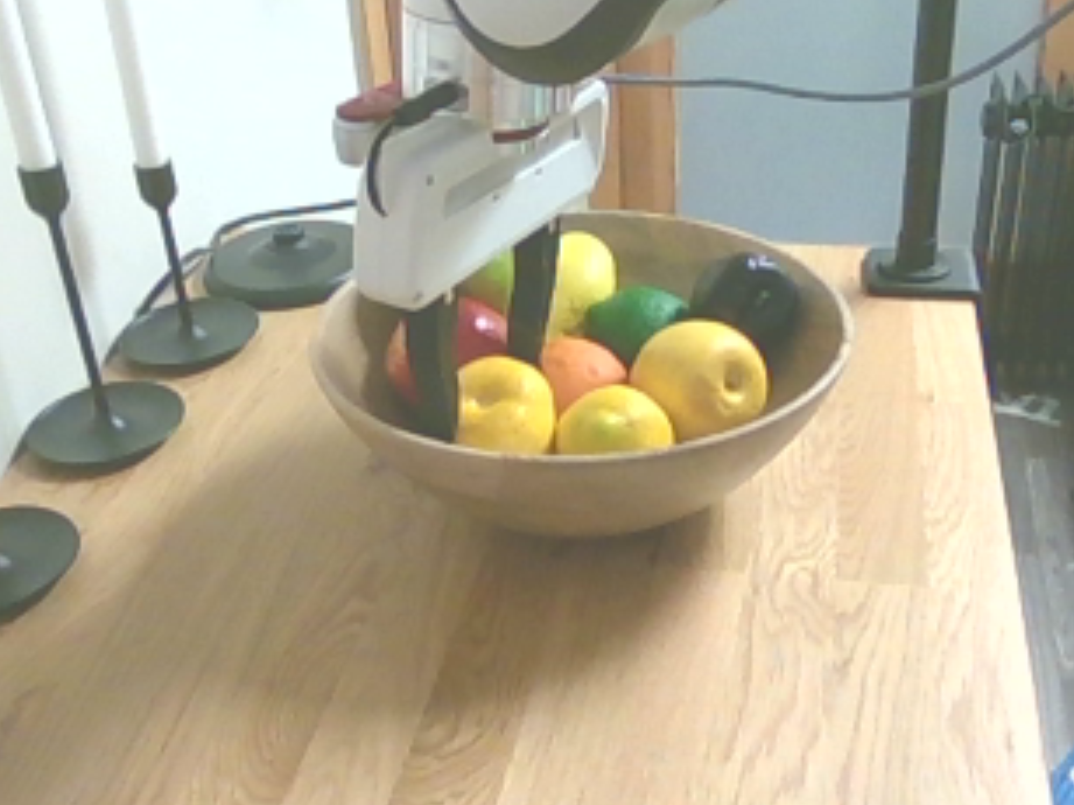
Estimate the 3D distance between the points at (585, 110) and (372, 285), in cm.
17.9
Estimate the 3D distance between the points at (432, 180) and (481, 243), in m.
0.065
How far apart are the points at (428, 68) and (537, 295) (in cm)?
17.1
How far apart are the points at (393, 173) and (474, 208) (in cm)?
5.9
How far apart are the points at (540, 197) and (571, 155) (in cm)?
3.7
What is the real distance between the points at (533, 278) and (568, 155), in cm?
7.3
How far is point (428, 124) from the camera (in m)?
0.649
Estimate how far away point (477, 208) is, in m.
0.681
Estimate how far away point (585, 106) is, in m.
0.755
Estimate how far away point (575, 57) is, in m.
0.529
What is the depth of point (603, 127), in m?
0.774
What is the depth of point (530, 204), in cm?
72.8
